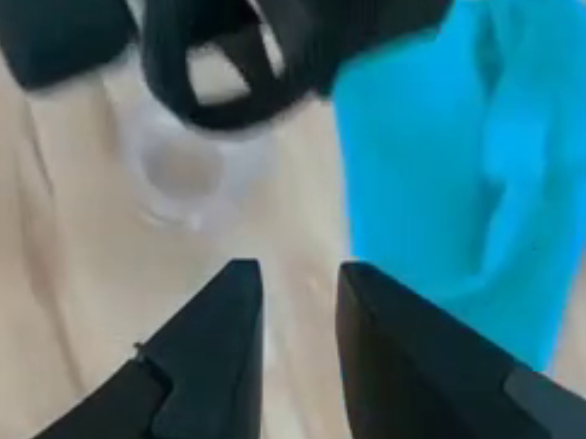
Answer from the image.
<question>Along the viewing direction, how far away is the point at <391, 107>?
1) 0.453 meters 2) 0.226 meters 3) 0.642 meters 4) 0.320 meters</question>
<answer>1</answer>
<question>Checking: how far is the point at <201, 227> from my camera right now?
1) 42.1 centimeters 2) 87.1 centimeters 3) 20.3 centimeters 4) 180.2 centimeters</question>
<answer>1</answer>
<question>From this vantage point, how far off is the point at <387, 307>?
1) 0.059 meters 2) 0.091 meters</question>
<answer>2</answer>
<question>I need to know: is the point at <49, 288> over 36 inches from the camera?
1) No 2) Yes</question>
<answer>1</answer>
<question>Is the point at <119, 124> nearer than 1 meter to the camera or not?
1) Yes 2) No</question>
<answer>1</answer>
